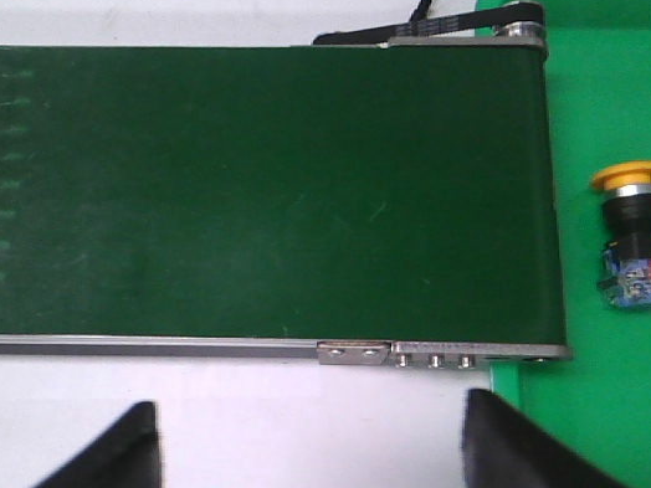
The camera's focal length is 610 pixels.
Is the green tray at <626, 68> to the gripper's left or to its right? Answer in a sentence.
With the gripper as reference, the green tray at <626, 68> sits to the right.
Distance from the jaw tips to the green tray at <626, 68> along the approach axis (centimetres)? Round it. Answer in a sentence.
Measured along the approach axis, the fingertips are short of the green tray at <626, 68> by 30 cm.
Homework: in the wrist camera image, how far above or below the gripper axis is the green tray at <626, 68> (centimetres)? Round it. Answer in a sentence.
Seen from the wrist camera, the green tray at <626, 68> sits off the gripper axis vertically, at 6 cm up.
